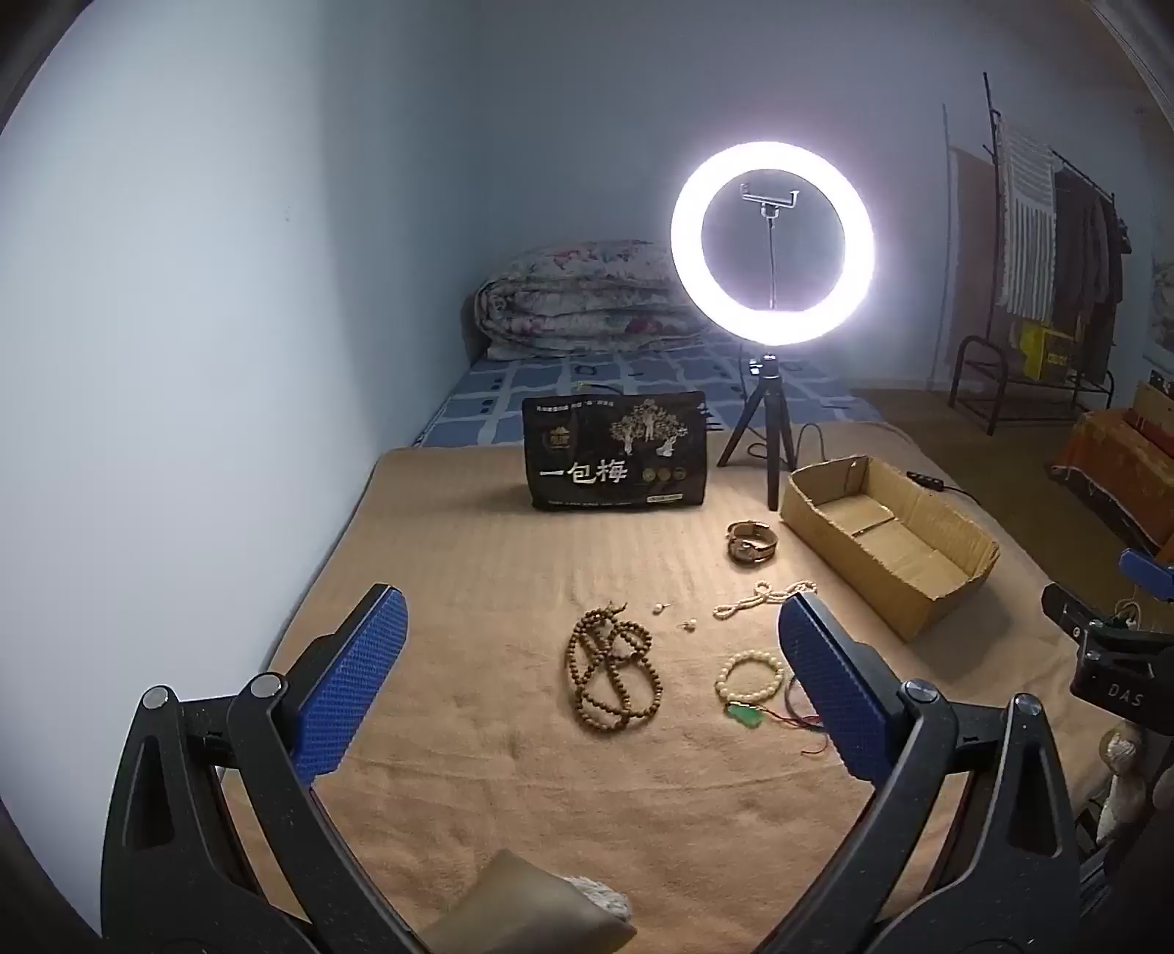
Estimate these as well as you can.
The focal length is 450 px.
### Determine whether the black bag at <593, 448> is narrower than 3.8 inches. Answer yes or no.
No.

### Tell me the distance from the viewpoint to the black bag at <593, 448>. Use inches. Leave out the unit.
22.7

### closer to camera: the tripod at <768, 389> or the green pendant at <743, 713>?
green pendant

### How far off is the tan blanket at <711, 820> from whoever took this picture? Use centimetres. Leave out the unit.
24.0

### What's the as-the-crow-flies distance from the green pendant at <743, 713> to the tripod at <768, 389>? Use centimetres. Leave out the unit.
41.1

